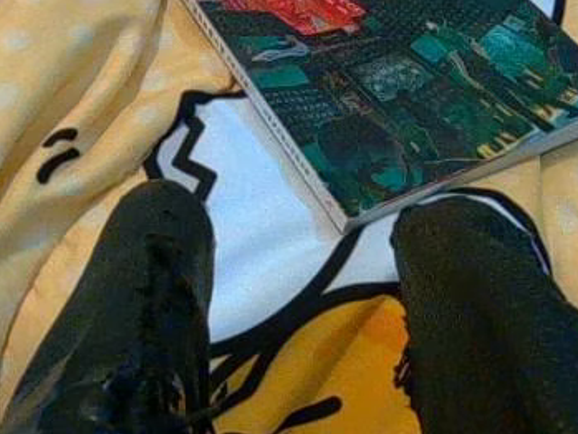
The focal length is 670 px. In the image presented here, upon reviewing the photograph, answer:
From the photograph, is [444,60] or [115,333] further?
[444,60]

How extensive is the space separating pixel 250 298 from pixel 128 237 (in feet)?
0.520

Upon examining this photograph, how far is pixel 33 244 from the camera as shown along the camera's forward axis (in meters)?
0.243

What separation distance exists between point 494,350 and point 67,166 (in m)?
0.211

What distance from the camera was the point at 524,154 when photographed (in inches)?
10.73

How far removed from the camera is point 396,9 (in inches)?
11.87

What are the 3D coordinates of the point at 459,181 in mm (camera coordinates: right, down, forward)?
(64, -14, 259)

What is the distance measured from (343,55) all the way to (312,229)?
8.3cm

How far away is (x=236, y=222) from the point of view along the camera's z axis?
24.9cm

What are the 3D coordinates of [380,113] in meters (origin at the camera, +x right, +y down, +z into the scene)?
(0.036, -0.041, 0.267)

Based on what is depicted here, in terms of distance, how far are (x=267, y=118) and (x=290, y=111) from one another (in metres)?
0.010

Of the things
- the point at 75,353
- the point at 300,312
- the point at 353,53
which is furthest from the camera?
the point at 353,53

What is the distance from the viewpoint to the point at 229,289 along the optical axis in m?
0.241

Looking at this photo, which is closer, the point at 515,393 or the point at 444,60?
the point at 515,393

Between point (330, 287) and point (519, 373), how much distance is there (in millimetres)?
170

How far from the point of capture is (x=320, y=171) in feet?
0.817

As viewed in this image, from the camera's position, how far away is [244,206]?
0.252m

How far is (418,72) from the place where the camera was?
0.924 feet

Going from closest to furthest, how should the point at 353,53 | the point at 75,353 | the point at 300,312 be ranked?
1. the point at 75,353
2. the point at 300,312
3. the point at 353,53

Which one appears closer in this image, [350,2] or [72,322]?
[72,322]

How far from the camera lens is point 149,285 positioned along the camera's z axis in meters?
0.074

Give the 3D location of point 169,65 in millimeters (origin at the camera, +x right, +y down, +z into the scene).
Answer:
(-51, -65, 284)

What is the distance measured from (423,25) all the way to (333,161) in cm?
9.0
